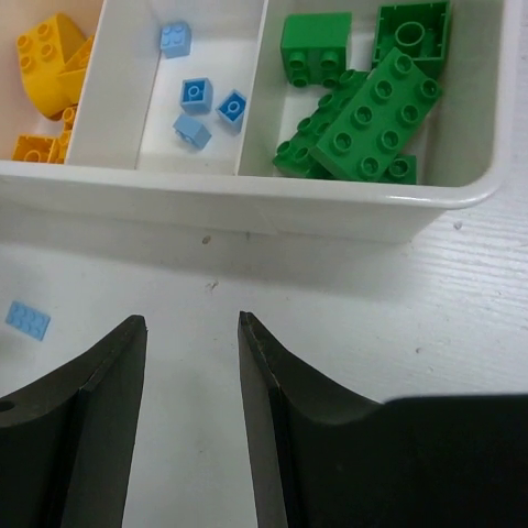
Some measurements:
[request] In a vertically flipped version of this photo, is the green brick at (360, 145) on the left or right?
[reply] right
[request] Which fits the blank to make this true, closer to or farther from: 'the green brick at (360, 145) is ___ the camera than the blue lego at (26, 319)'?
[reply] closer to
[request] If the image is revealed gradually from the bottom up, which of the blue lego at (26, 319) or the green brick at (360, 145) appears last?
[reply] the green brick
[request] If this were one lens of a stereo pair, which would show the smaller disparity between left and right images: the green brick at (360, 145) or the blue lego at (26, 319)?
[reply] the blue lego
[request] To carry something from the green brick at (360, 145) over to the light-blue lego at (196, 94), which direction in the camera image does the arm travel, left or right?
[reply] left
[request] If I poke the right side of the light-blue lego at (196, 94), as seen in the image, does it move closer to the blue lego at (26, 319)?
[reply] yes
